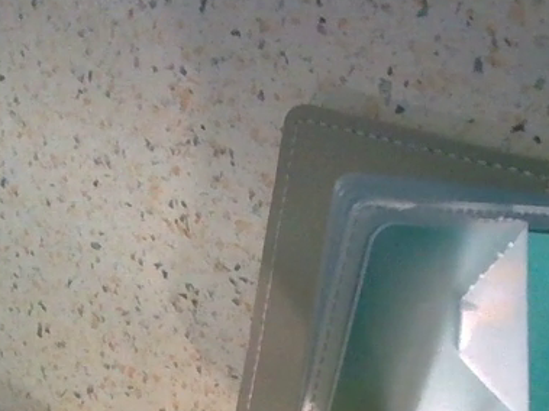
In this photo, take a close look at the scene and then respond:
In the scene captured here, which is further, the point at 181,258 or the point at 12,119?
the point at 12,119

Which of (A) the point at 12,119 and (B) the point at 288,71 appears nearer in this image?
(B) the point at 288,71

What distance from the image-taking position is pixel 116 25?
0.558 ft

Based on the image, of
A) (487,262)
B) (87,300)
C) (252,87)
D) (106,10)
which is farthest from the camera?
(87,300)

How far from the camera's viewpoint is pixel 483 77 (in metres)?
0.117

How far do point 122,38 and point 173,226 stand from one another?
5.5 centimetres

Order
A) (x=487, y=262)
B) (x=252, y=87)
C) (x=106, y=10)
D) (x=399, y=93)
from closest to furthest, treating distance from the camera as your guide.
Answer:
(x=487, y=262), (x=399, y=93), (x=252, y=87), (x=106, y=10)

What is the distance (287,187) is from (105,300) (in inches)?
3.21

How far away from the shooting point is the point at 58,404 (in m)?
0.208

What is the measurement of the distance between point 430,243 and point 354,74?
5.6cm

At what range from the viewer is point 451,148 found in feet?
0.394

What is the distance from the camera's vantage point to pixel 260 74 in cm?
14.6

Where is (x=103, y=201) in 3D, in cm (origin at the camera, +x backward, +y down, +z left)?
(-18.2, -0.1, 5.3)

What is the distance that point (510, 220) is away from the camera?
0.295 feet

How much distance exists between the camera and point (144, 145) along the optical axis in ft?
0.556

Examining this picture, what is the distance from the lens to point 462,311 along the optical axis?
0.300ft

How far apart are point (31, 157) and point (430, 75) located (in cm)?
13.7

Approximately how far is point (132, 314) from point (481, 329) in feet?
0.394

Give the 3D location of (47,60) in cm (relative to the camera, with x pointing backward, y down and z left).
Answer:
(-18.7, -4.5, 7.0)

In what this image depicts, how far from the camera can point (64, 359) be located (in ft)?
0.666

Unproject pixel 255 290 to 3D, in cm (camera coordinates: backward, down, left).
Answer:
(-15.4, 2.3, 0.5)

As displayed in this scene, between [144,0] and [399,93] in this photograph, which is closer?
[399,93]

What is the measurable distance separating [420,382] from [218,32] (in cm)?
10.2
